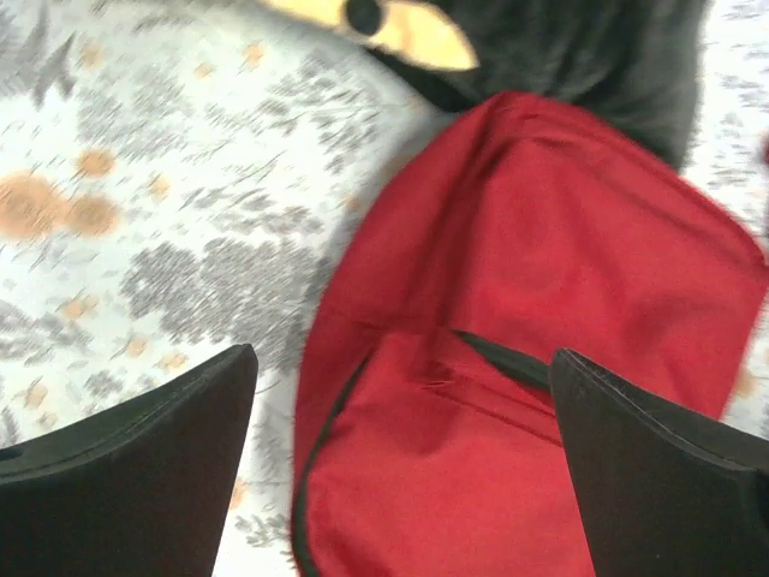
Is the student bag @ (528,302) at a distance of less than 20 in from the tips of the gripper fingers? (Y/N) Y
